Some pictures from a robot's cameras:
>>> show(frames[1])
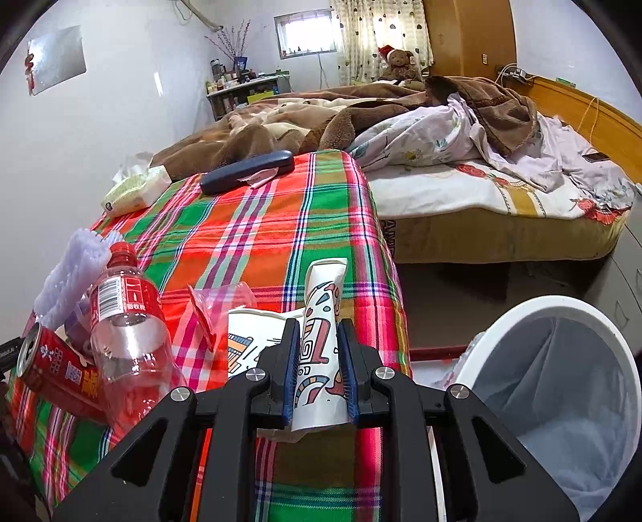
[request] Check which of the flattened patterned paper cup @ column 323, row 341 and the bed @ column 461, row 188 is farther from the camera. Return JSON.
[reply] {"answer": "bed"}
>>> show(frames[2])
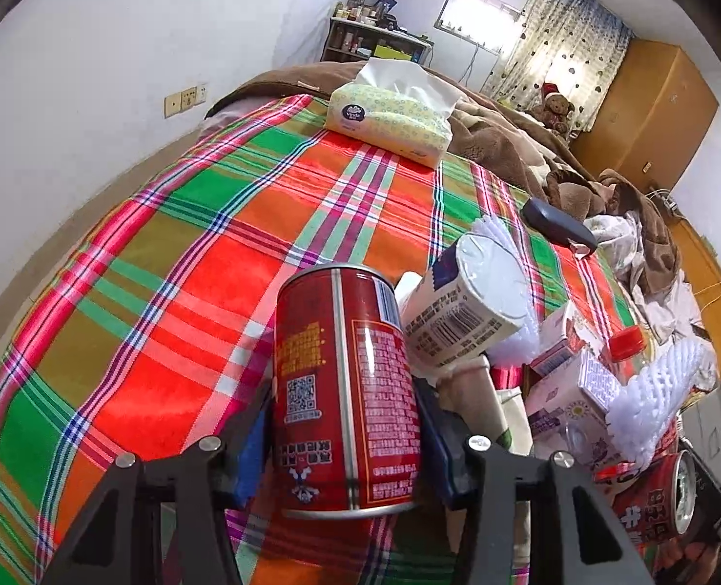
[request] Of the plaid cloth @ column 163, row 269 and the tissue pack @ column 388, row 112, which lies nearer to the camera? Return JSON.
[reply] {"answer": "plaid cloth"}
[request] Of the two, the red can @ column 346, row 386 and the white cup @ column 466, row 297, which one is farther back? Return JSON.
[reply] {"answer": "white cup"}
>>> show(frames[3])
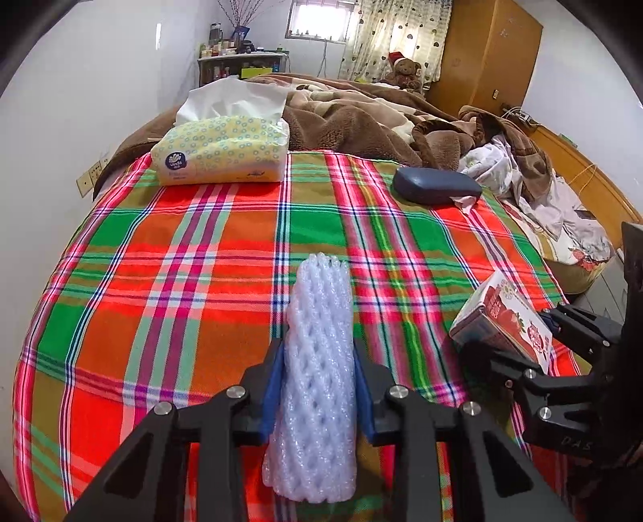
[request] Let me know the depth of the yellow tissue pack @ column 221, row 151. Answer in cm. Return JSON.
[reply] {"answer_cm": 19.2}
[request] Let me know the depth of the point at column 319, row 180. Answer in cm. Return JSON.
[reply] {"answer_cm": 24.1}
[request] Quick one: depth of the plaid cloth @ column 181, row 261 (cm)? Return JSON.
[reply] {"answer_cm": 15.3}
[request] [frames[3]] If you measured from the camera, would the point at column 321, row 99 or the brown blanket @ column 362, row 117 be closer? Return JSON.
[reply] {"answer": "brown blanket @ column 362, row 117"}
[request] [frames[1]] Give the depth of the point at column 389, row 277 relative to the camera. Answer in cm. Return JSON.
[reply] {"answer_cm": 19.2}
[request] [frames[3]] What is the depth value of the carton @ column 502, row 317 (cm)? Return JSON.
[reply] {"answer_cm": 11.1}
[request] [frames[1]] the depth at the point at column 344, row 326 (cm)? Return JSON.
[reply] {"answer_cm": 10.8}
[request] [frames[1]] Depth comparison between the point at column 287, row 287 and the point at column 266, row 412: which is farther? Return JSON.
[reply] {"answer": "point at column 287, row 287"}
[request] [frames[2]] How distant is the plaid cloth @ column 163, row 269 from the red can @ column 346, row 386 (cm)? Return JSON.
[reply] {"answer_cm": 11.9}
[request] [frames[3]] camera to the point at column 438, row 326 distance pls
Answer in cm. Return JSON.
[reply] {"answer_cm": 14.9}
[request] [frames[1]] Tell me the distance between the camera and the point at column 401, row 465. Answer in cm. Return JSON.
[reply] {"answer_cm": 4.1}
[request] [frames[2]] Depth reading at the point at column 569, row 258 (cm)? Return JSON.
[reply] {"answer_cm": 30.5}
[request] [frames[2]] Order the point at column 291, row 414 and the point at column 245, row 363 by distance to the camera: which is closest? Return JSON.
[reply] {"answer": "point at column 291, row 414"}
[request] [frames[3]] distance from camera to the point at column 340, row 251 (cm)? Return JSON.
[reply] {"answer_cm": 17.8}
